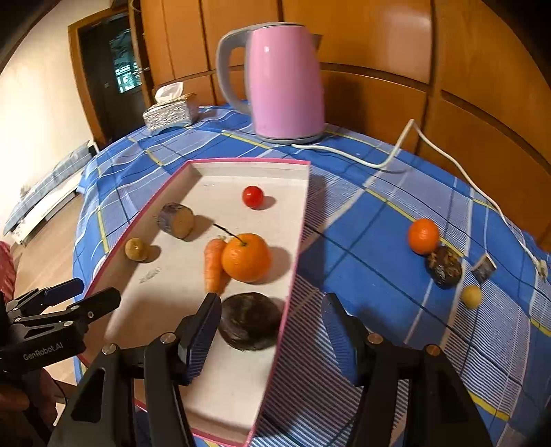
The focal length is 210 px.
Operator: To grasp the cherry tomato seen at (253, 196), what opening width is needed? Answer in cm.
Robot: Around 2.6 centimeters, I'd say.
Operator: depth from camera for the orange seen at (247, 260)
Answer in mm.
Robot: Around 160 millimeters.
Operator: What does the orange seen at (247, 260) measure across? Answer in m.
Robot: Somewhere near 0.040 meters.
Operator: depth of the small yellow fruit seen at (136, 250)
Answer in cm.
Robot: The camera is 18.9 centimeters from the small yellow fruit seen at (136, 250).
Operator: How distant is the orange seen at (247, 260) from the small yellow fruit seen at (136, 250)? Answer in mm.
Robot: Just about 126 millimeters.
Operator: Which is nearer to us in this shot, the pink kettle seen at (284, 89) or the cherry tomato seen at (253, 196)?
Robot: The cherry tomato is in front.
